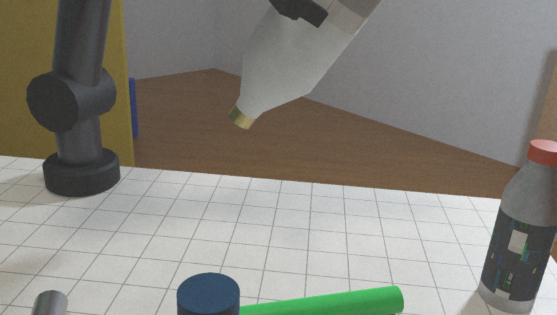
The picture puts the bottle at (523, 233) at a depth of 0.42 m.
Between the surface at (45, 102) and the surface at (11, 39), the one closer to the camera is the surface at (45, 102).
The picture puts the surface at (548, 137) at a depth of 2.06 m.
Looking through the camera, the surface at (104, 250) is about 0.51 m away.
